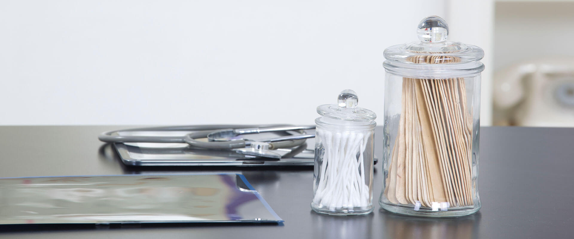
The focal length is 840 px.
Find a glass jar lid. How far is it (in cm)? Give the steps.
Pixel: (433, 46)
Edges: (386, 49), (483, 51)
Size in pixels = √((483 − 386)² + (51 − 49)²) = 97 px
Physical size ≈ 9.7 cm
Distance from the camera = focal length × physical size / size in pixels = 840 × 9.7 / 97 = 84.0 cm
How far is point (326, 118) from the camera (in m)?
0.840
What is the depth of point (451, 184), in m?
0.814
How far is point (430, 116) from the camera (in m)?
0.809
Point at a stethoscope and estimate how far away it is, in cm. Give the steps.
Pixel: (220, 138)
Edges: (97, 136), (313, 136)
Size in pixels = 313 − 97 = 216 px
Physical size ≈ 30.2 cm
Distance from the camera = focal length × physical size / size in pixels = 840 × 30.2 / 216 = 117.4 cm
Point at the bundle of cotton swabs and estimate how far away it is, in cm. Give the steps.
Pixel: (343, 171)
Edges: (342, 208), (343, 132)
Size in pixels = √((343 − 342)² + (208 − 132)²) = 76 px
Physical size ≈ 7.6 cm
Distance from the camera = focal length × physical size / size in pixels = 840 × 7.6 / 76 = 84.0 cm
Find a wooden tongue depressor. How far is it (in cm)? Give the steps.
Pixel: (453, 142)
Edges: (441, 79), (463, 204)
Size in pixels = √((463 − 441)² + (204 − 79)²) = 127 px
Physical size ≈ 12.3 cm
Distance from the camera = focal length × physical size / size in pixels = 840 × 12.3 / 127 = 81.4 cm
